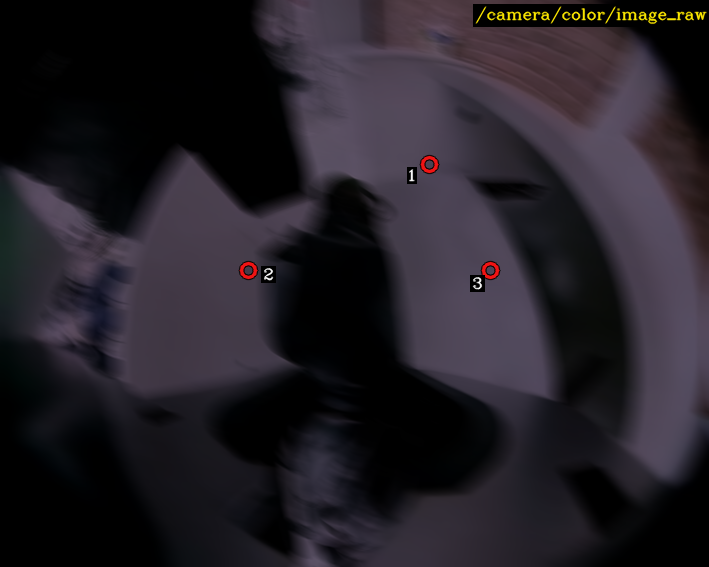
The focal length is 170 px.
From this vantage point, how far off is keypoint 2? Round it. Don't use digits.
Seven inches.
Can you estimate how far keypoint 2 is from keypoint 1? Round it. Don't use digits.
Eleven inches.
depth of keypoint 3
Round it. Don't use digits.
Seven inches.
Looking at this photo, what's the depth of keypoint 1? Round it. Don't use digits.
Seven inches.
